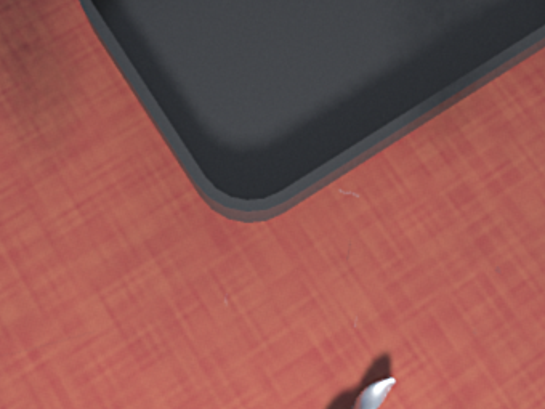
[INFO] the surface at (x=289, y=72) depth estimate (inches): 10.1
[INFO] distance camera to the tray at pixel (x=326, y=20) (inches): 10.3
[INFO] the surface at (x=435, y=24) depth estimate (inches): 10.3
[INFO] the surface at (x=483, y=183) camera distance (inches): 9.9
